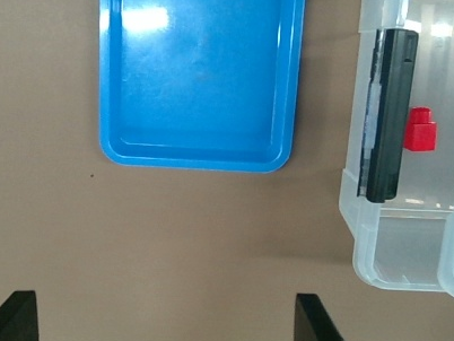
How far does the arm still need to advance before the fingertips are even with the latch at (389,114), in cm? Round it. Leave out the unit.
28
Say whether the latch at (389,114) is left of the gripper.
No.
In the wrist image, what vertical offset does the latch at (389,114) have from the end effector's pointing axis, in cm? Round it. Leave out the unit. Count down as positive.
-8
